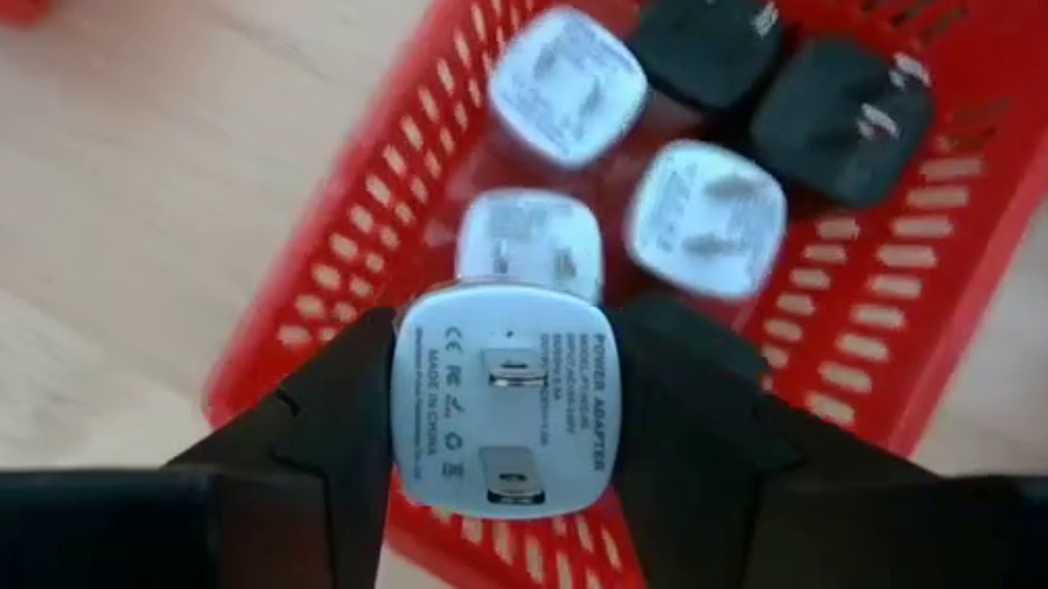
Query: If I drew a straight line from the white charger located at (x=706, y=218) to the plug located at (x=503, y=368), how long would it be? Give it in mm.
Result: 72 mm.
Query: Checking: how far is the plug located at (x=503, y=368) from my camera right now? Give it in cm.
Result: 8.4 cm.
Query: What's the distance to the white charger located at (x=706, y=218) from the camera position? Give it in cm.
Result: 13.5 cm.
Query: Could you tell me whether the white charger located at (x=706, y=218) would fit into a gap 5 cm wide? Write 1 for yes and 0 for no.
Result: 1
